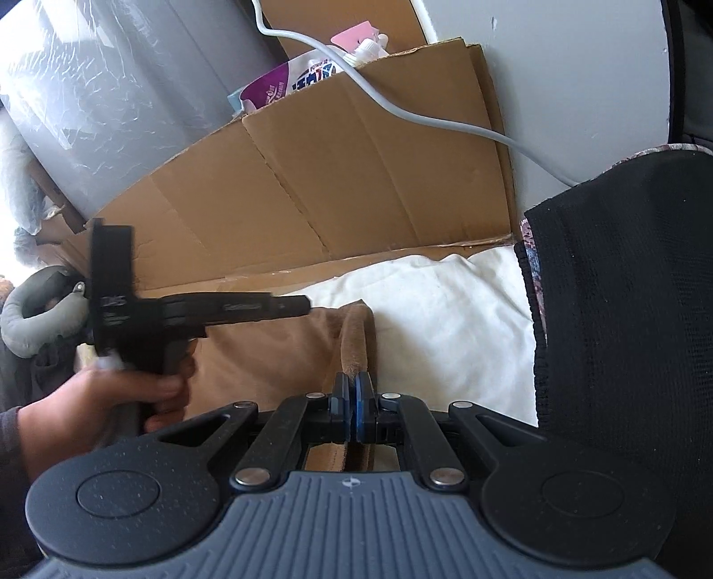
In camera coordinates, point column 469, row 380 has a depth of 244 millimetres.
The additional distance from the camera to point column 93, row 136, beyond point column 440, row 36, is 179 millimetres.
For point column 161, row 148 versus point column 608, row 331, closer to the camera is point column 608, row 331.
The photo places point column 358, row 150 at a depth of 295 millimetres.
The photo places point column 635, row 316 at a depth of 122 millimetres.
